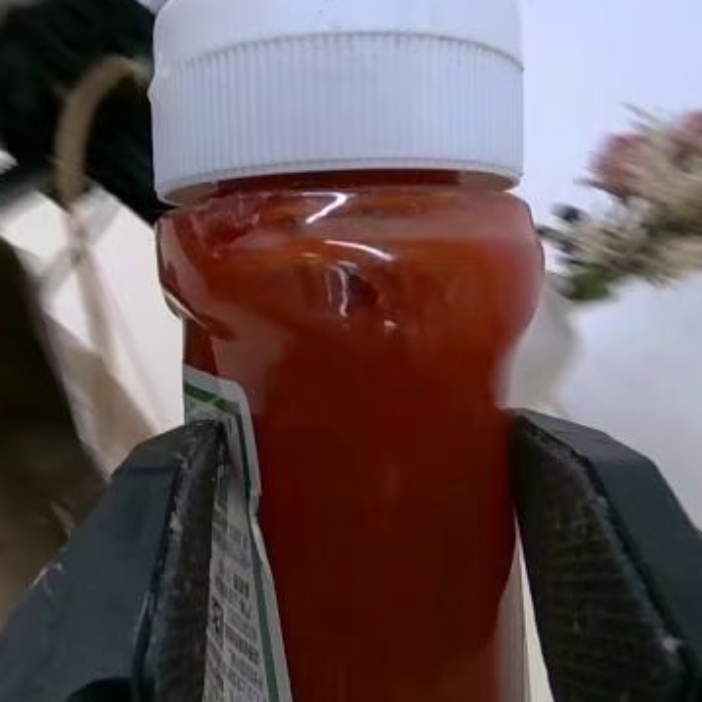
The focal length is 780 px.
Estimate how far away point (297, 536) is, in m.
0.090
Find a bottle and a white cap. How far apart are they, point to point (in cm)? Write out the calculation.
Bottle: at (353, 253), depth ≈ 8.1 cm
White cap: at (322, 61), depth ≈ 8.0 cm
Offset in the image plane ≈ 2.0 cm
Depth offset = 8.1 − 8.0 = 0.1 cm
Distance = √(offset in the image plane² + depth offset²) = √(2.0² + 0.1²) = 2.0 cm
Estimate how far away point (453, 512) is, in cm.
8.7
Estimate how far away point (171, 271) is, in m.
0.096
